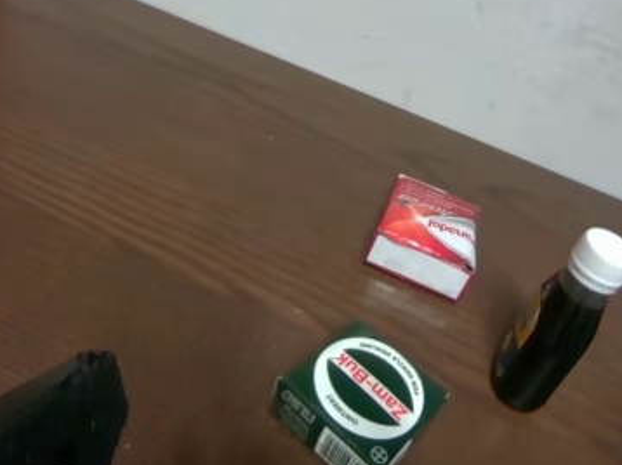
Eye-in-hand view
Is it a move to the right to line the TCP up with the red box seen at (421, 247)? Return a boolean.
true
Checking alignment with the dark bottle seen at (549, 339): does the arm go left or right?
right
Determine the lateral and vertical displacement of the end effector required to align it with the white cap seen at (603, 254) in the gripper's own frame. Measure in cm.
11 centimeters to the right, 8 centimeters down
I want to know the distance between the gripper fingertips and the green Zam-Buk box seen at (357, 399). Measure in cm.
about 18 centimeters
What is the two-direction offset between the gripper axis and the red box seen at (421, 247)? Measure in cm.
3 centimeters to the right, 13 centimeters down
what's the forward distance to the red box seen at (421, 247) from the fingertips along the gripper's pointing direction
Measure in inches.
about 9 inches
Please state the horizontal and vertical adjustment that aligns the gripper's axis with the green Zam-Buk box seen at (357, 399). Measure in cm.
1 centimeter to the left, then 13 centimeters down
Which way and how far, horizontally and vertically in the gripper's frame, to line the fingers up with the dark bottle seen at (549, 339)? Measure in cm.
9 centimeters to the right, 14 centimeters down
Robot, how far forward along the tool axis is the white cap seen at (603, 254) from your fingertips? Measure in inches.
about 6 inches
